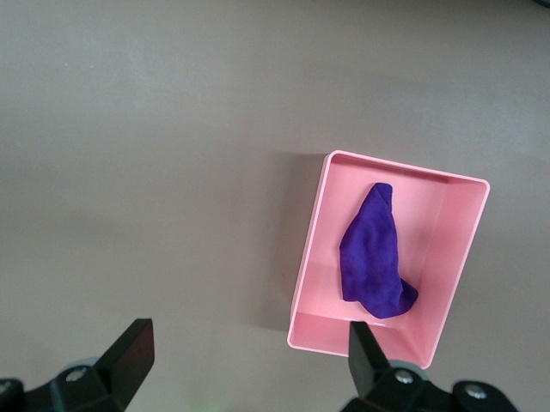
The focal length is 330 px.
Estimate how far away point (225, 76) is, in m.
0.541
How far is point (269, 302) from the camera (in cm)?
62.7
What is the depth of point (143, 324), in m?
0.140
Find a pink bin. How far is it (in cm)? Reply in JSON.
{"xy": [438, 205], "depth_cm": 58.4}
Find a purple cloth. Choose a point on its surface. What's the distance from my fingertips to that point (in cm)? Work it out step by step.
Where the fingertips would meet: pixel (255, 328), depth ≈ 16.4 cm
Purple cloth: pixel (371, 281), depth ≈ 58.3 cm
Forward = object depth − fingertip depth = 58.3 − 16.4 = 41.9 cm
Right of the fingertips ≈ 17.7 cm
Down from the fingertips ≈ 7.0 cm
Distance = √(forward² + right² + down²) = √(41.9² + 17.7² + 7.0²) = 46.0 cm
